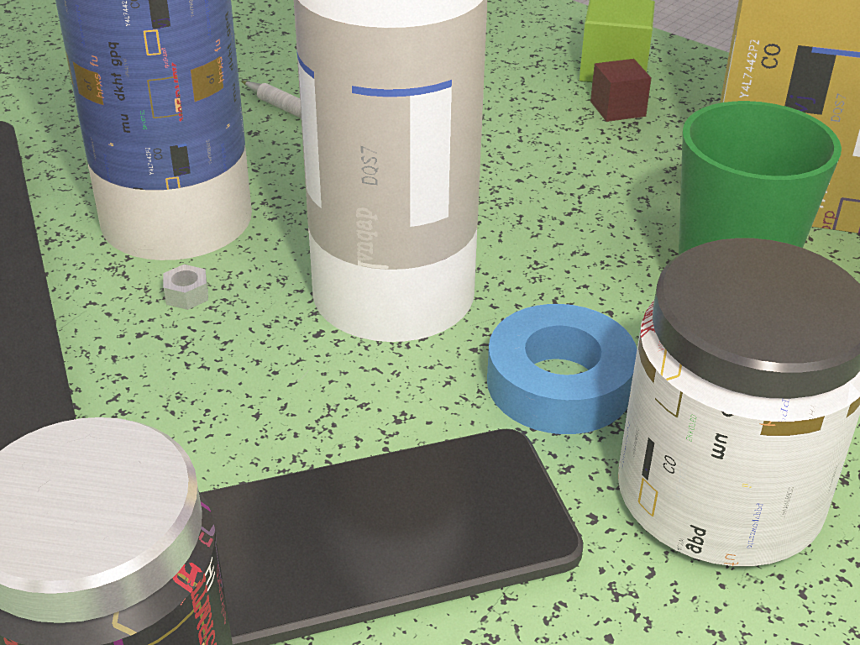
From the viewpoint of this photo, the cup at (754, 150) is 53.5 cm away.
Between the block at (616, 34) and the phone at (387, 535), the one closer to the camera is the phone.
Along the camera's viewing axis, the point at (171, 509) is 29.3 cm out.
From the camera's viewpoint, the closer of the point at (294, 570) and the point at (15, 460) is the point at (15, 460).
